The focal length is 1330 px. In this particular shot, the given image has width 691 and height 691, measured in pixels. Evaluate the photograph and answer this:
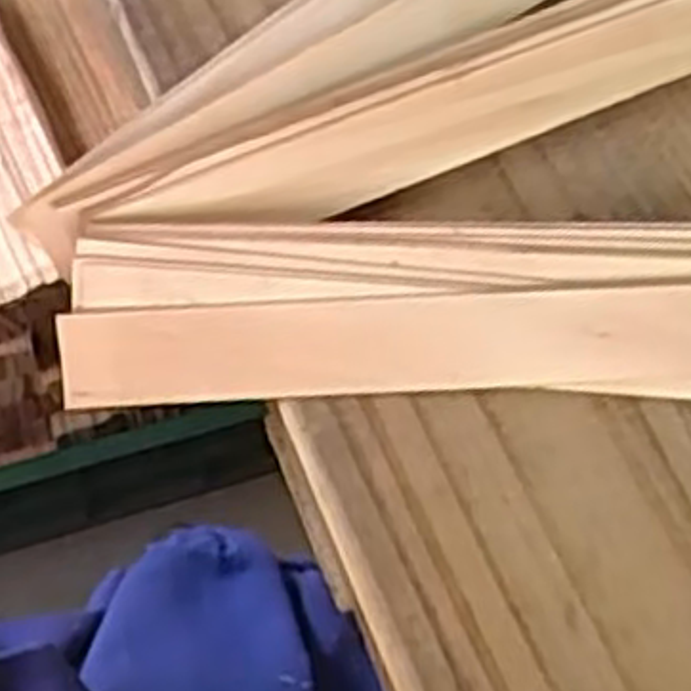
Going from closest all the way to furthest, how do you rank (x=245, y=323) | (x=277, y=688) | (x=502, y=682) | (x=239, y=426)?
(x=502, y=682) → (x=245, y=323) → (x=277, y=688) → (x=239, y=426)

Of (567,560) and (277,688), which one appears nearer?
(567,560)

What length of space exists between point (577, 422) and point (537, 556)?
0.119 feet

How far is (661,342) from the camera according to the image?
1.065 ft

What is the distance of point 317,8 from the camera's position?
1.284 ft

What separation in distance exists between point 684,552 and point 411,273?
0.302 ft

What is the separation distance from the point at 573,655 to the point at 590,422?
0.059m

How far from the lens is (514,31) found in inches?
14.98

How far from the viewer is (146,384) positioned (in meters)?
0.320

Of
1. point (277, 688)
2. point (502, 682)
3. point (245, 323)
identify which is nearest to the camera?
point (502, 682)

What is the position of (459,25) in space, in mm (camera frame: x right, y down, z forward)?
(32, -92, 385)

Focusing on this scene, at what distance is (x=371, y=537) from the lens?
29.9cm

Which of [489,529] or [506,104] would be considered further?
[506,104]

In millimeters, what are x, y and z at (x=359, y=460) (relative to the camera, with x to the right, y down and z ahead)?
(3, 27, 311)

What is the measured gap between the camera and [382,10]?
38.8cm

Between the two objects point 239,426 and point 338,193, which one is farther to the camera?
point 239,426

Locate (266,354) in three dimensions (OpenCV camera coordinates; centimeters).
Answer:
(-1.9, 0.2, 32.1)

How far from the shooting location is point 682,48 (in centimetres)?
38.1

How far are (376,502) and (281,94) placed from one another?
124mm

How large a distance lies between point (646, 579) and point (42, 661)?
0.156 m

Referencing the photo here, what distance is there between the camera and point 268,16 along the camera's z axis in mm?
392

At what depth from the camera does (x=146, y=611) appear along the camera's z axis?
0.383m
